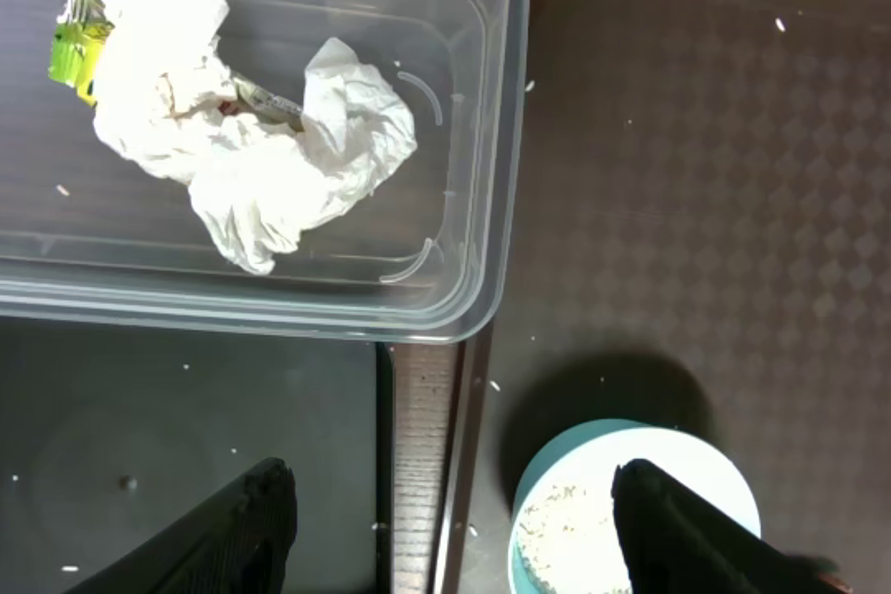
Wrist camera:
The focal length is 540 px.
Is the horizontal gap from the yellow-green wrapper at (78, 40) to the left edge bigger than half the image width? Format: JSON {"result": "no"}
The crumpled white tissue at (251, 134) should sit in the middle of the final image. Adding canvas is not allowed, only trimming: which side, right or left? Format: JSON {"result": "right"}
Suppose a camera move to centre the yellow-green wrapper at (78, 40) is too small. Which side of centre will the yellow-green wrapper at (78, 40) still be on, left or right? Format: JSON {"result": "left"}
